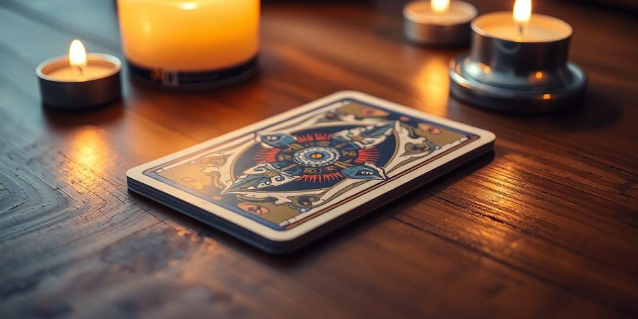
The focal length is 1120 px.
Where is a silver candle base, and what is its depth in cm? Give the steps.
Pixel: (516, 93)
Opposite edges: (450, 84), (584, 96)
Size in the image = √((584 - 450)² + (96 - 84)²) = 135 px
Physical size ≈ 6.0 cm
Depth = focal length · physical size / size in the image = 1120 · 6.0 / 135 = 49.8 cm
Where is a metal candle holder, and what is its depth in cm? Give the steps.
Pixel: (517, 73)
Opposite edges: (450, 67), (586, 78)
Size in the image = √((586 - 450)² + (78 - 67)²) = 136 px
Physical size ≈ 6.1 cm
Depth = focal length · physical size / size in the image = 1120 · 6.1 / 136 = 50.2 cm
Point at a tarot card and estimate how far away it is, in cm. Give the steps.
Pixel: (308, 167)
Opposite edges: (134, 190), (491, 134)
Size in the image = √((491 - 134)² + (190 - 134)²) = 361 px
Physical size ≈ 14.1 cm
Depth = focal length · physical size / size in the image = 1120 · 14.1 / 361 = 43.7 cm
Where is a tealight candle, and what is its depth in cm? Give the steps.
Pixel: (80, 78)
Opposite edges: (38, 81), (118, 76)
Size in the image = √((118 - 38)² + (81 - 76)²) = 80 px
Physical size ≈ 3.6 cm
Depth = focal length · physical size / size in the image = 1120 · 3.6 / 80 = 50.4 cm
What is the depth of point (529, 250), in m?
0.394
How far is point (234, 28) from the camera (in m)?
0.527
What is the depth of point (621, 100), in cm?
51.9
